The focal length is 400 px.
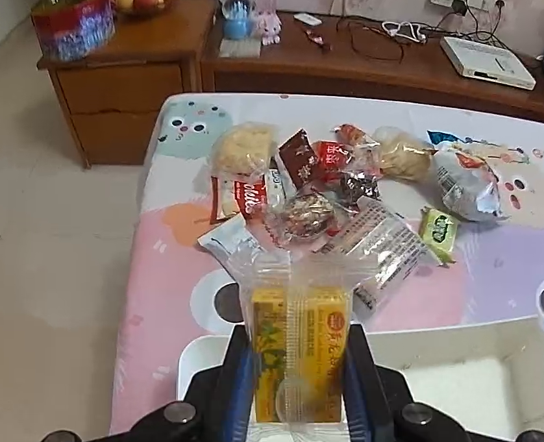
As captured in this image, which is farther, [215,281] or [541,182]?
[541,182]

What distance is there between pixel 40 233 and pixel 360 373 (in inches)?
53.38

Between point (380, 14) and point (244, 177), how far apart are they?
128.4cm

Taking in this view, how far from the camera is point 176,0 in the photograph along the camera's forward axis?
110.3 centimetres

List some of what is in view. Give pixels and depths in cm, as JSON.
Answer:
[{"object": "green packet", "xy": [438, 230], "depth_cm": 40.8}, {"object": "small yellow snack packet", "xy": [298, 350], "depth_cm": 10.7}, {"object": "silver bag", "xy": [466, 184], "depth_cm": 40.4}, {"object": "table", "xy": [521, 265], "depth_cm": 40.2}, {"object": "wooden sideboard", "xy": [391, 71], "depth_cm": 116.4}, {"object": "white bin", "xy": [456, 382], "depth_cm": 32.1}]

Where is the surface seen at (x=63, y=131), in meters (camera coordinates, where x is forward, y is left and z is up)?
(1.480, 0.873, 0.379)

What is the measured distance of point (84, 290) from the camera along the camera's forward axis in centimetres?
107.2

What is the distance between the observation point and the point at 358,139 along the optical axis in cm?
47.5

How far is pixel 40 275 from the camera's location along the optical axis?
109.3 cm

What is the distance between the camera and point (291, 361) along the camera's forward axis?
10.8cm

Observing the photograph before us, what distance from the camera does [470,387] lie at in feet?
1.046

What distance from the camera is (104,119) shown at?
1174 millimetres

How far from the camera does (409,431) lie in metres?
0.069

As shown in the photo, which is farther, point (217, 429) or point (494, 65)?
point (494, 65)

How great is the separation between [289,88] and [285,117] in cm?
75.0

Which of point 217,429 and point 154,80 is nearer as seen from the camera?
point 217,429

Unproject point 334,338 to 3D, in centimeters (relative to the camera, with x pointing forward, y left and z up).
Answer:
(10.6, -1.7, -3.2)

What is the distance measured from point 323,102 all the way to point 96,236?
0.915 meters
